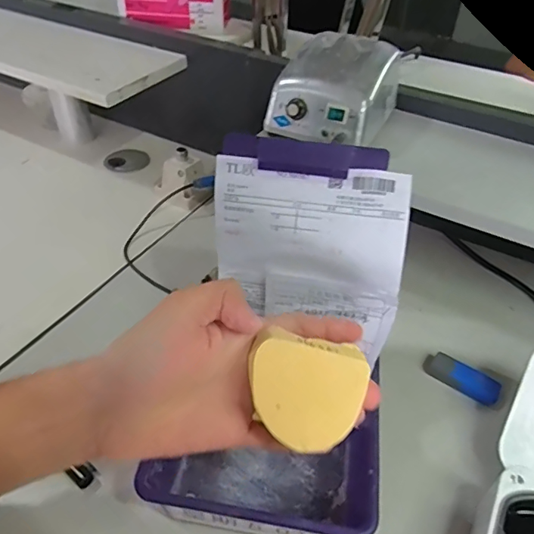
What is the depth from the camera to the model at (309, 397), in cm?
28.4
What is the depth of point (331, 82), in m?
0.452
